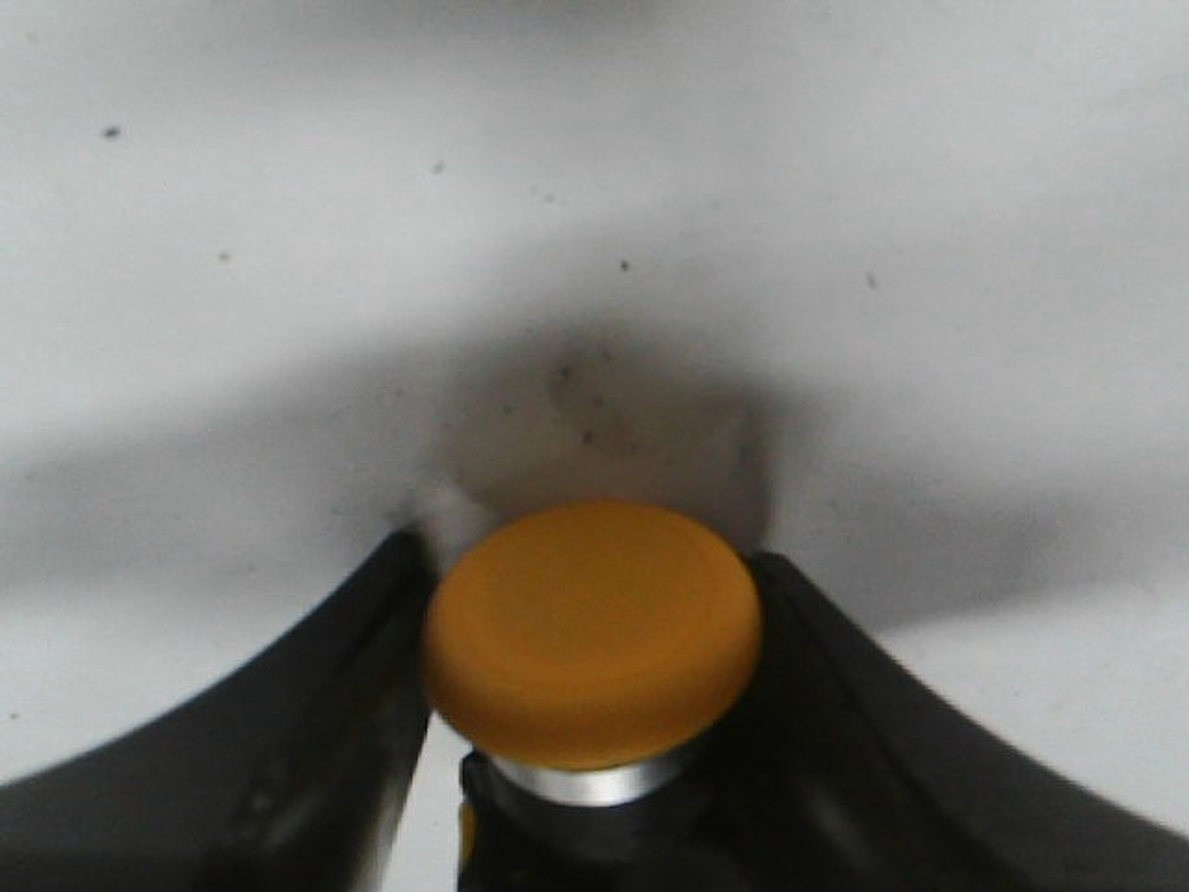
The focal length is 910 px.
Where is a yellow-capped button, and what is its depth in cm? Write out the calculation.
Pixel: (591, 632)
Edge pixels: (424, 636), (758, 636)
Size in the image = 758 - 424 = 334 px
True size ≈ 3.7 cm
Distance = focal length * true size / size in the image = 910 * 3.7 / 334 = 10.1 cm
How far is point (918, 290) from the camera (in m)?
0.110
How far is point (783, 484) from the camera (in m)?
0.120
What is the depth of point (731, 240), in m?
0.106
